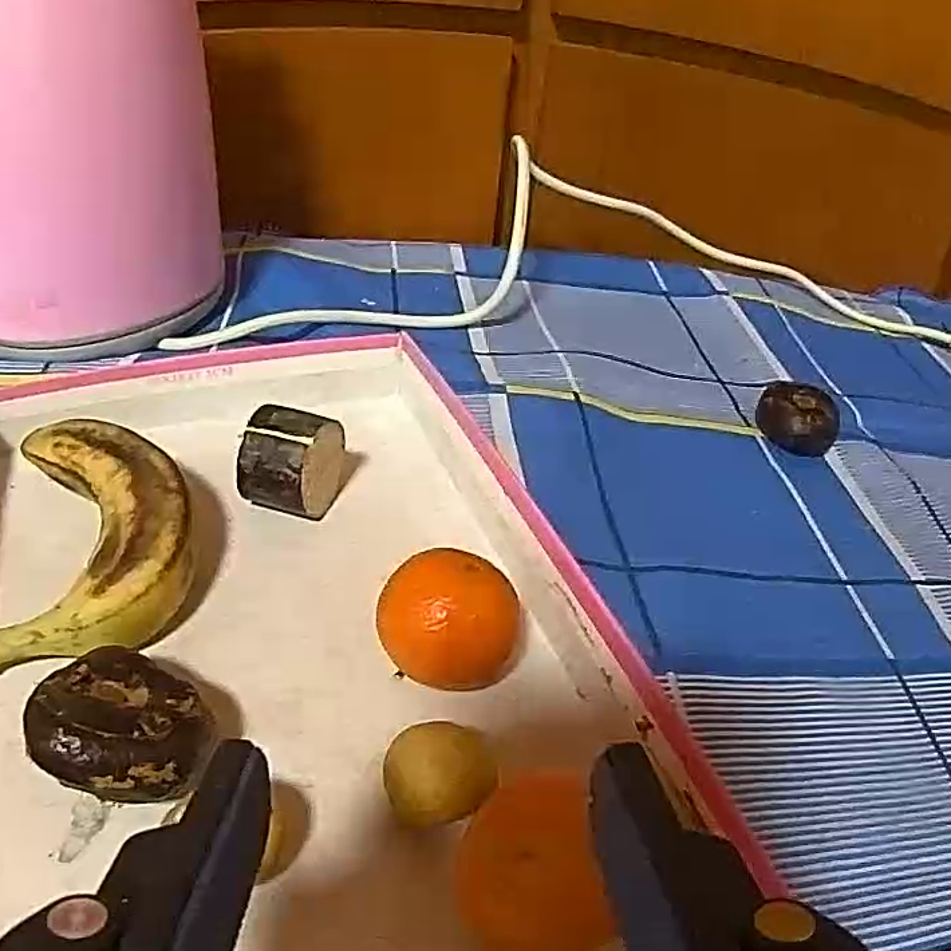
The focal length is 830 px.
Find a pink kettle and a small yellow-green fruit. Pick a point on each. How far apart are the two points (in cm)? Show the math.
Pink kettle: at (71, 149), depth ≈ 30.7 cm
Small yellow-green fruit: at (435, 772), depth ≈ 18.7 cm
Offset across the image ≈ 27.4 cm
Depth offset = 30.7 - 18.7 = 12.0 cm
Straight-line distance = √(offset across the image² + depth offset²) = √(27.4² + 12.0²) = 29.9 cm
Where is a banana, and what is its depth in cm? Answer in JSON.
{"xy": [138, 572], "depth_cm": 22.9}
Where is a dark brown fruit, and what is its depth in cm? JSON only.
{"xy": [115, 723], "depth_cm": 17.7}
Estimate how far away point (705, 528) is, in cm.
31.1
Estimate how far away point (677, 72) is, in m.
0.479
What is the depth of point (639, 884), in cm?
9.7
